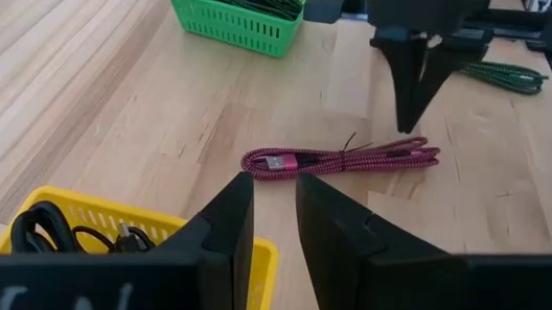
Side of the yellow basket at [89, 211] with respect to the end effector: left or right?
left
how far in front of the tool tip is the yellow basket at [89, 211], along the approach
Report lengths in mm.
79 mm
Gripper needs to face the green basket at [224, 22]. What's the shift across and up/down, in mm?
34 mm left and 41 mm up
Measured only along the gripper's pointing direction, how far away from the fingertips is the green basket at [224, 22], in mm?
277 mm
